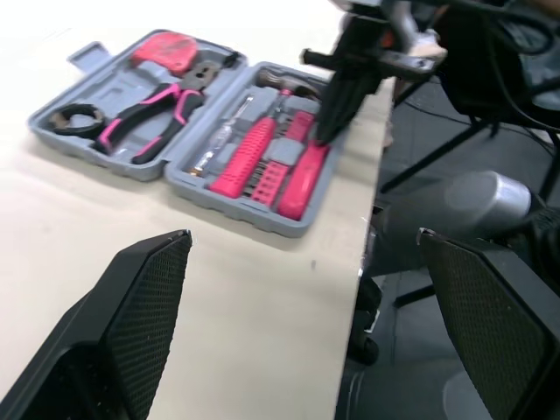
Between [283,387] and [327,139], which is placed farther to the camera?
[327,139]

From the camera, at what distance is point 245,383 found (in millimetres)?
189

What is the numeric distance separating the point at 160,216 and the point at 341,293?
0.458 feet

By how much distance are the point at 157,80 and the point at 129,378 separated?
32.4 cm

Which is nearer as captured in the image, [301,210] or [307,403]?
[307,403]

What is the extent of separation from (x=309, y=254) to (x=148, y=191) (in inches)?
5.17

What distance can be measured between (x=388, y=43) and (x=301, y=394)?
24.7 centimetres

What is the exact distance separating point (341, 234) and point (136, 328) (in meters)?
0.206

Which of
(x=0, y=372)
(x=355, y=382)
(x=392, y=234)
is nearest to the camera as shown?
(x=0, y=372)

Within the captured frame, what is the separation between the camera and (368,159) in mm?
316

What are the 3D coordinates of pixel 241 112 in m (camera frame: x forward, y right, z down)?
(0.315, -0.036, -0.089)

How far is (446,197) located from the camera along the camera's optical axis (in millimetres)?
408

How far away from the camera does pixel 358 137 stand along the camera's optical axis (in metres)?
0.333

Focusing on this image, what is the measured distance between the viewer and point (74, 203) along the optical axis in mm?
249

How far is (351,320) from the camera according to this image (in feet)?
0.713

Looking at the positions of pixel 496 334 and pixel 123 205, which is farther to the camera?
pixel 123 205

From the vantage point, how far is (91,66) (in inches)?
12.98

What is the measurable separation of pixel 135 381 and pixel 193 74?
12.87 inches

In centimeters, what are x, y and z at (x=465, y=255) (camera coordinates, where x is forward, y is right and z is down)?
(7.9, 4.3, 1.1)

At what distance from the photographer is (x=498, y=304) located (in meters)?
0.067

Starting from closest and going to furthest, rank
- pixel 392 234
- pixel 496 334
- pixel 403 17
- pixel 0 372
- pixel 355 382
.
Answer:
pixel 496 334 → pixel 0 372 → pixel 403 17 → pixel 355 382 → pixel 392 234

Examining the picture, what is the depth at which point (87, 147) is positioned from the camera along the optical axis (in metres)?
0.260

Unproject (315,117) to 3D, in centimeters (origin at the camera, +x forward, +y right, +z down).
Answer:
(31.9, 3.3, -8.5)
